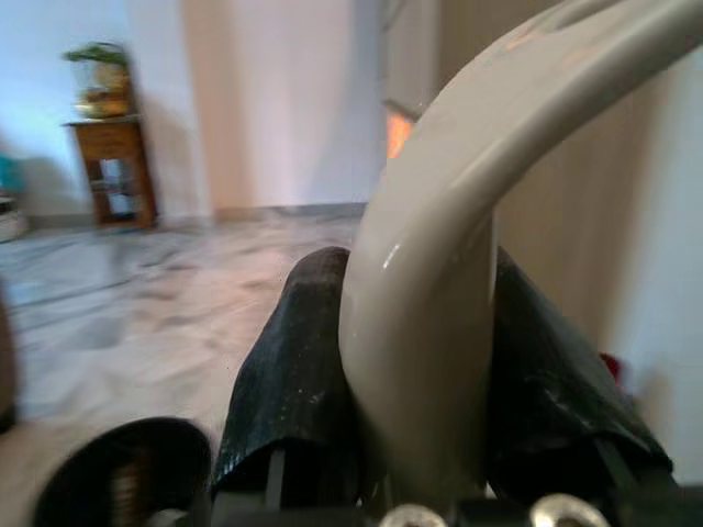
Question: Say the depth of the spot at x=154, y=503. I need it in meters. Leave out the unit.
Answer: 0.868

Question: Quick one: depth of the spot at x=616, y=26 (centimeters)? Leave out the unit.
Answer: 6.2

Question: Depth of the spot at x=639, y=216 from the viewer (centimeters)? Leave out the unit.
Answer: 87.8

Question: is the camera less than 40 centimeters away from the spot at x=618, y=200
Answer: nope

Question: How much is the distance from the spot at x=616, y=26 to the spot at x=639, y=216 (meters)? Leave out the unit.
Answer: 0.976

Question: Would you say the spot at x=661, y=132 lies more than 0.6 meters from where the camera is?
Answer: yep

